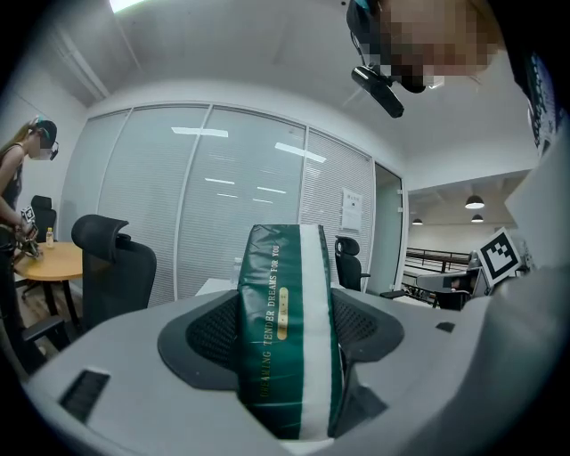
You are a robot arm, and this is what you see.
How far from the camera would you say the pack is?
Answer: About 0.07m
